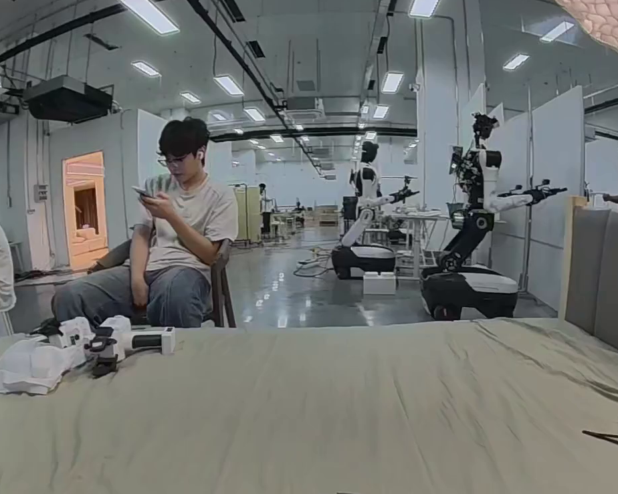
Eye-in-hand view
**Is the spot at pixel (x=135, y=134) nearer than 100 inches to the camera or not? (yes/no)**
no

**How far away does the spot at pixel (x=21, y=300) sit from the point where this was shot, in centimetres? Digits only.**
456.4

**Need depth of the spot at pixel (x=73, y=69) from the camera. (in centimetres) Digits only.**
615.6

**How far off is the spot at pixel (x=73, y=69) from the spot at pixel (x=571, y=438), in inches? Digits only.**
335.0

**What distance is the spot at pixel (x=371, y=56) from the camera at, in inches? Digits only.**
273.5

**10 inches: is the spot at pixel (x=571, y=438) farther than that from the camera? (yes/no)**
yes

